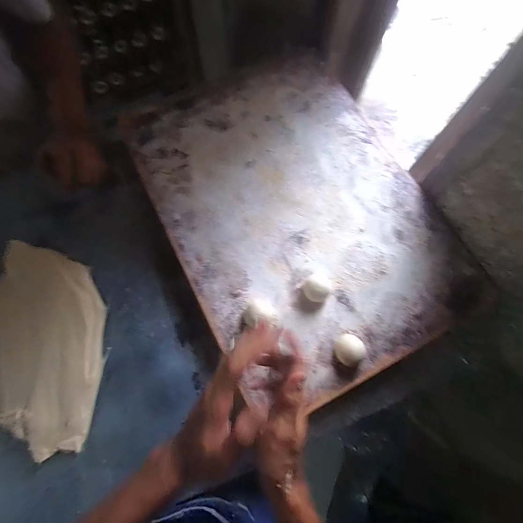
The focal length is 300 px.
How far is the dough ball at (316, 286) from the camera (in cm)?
45.8
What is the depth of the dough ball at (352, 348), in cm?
43.0
